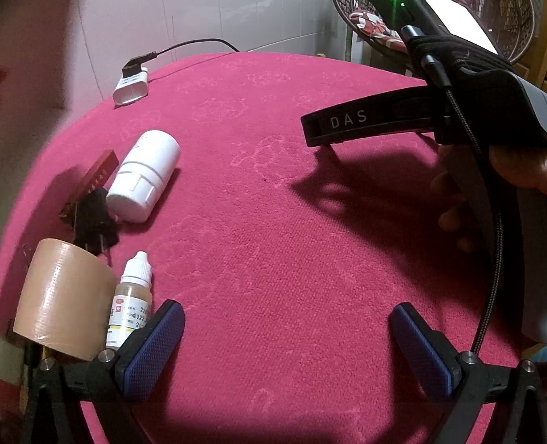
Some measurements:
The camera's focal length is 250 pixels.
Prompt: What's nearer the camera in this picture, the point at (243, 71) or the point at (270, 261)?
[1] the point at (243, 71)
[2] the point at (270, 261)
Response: 2

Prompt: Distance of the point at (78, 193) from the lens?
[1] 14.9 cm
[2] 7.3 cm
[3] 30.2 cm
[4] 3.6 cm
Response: 1

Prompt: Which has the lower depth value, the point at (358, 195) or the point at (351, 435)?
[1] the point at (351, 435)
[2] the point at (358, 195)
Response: 1

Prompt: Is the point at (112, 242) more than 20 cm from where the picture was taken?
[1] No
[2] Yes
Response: 1

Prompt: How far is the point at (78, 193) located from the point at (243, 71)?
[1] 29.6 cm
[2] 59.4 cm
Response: 1

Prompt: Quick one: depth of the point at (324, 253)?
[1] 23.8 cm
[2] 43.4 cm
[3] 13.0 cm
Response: 3

